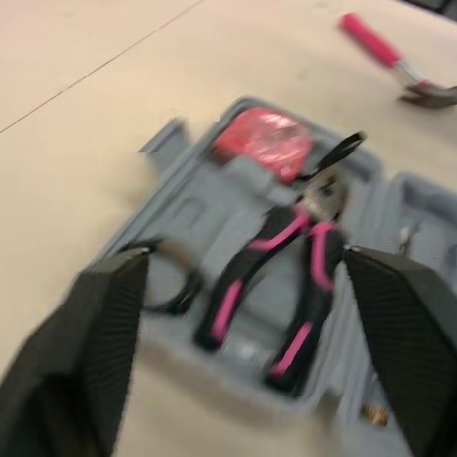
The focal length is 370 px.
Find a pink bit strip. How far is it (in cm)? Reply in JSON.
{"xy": [282, 366], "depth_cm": 16.4}
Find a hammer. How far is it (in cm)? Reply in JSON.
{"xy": [426, 94], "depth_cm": 38.0}
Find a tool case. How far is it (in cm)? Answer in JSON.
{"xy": [208, 205], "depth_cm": 22.5}
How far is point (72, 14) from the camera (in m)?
0.368
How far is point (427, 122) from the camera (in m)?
0.364
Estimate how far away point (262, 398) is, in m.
0.159
